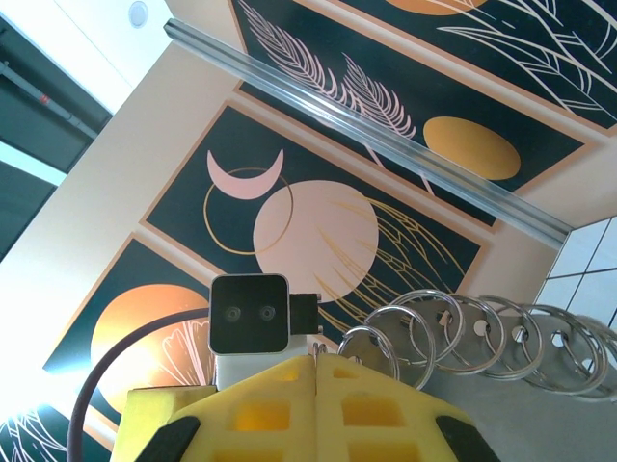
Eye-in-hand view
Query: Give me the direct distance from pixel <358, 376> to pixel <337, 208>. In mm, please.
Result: 705 mm
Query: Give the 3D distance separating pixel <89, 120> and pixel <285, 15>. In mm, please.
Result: 2842 mm
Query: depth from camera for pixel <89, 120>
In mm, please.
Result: 2891 mm
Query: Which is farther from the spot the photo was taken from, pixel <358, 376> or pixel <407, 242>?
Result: Pixel <407, 242>
